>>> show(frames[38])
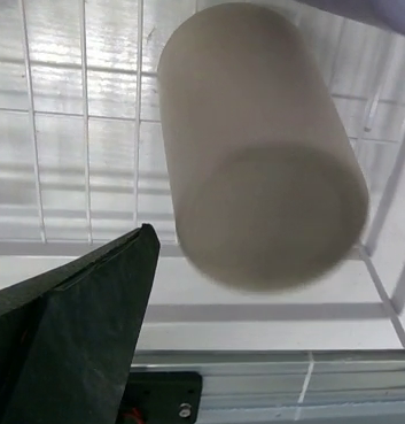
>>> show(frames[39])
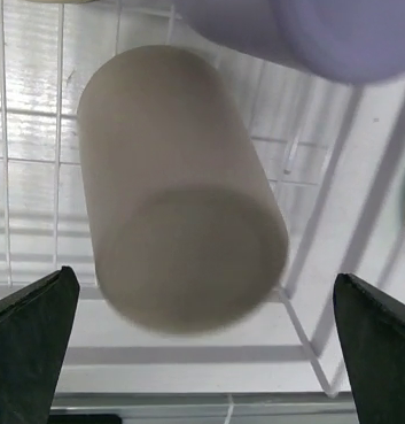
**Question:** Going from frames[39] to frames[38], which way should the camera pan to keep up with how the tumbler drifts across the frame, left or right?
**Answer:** Right

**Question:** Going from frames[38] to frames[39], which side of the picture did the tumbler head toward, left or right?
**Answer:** Left

